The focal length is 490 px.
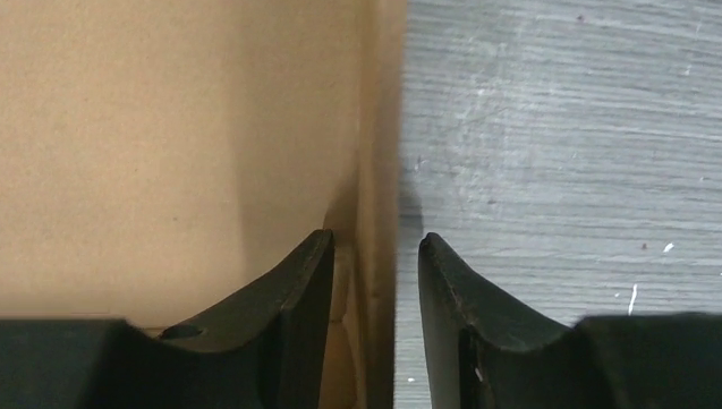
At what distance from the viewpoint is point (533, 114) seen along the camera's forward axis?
5.61 inches

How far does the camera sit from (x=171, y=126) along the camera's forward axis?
138 mm

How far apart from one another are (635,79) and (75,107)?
6.26 inches

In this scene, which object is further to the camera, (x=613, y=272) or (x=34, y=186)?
(x=613, y=272)

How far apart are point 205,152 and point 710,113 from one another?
15.3cm

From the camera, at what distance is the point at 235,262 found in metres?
0.154

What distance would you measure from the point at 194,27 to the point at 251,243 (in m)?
0.064

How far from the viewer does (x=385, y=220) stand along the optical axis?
14.9cm

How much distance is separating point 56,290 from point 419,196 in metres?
0.117

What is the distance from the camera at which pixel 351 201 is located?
0.486 ft

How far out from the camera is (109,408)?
3.6cm

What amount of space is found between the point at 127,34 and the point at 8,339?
11.3cm

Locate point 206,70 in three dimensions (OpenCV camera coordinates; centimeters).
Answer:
(-4.1, -3.6, 13.2)

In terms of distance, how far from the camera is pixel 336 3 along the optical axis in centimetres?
12.6

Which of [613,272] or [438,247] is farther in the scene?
[613,272]

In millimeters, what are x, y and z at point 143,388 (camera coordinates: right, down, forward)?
(-17, 15, 40)

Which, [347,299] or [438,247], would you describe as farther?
[347,299]

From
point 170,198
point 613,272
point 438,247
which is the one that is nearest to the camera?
point 438,247

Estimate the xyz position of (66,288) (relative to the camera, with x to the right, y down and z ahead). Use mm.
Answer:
(-91, 26, 156)

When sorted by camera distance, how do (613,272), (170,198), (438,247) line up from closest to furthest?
(438,247) < (170,198) < (613,272)

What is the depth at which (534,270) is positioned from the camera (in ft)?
0.547

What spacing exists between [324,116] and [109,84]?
0.190 feet

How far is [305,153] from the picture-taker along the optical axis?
14.2 cm
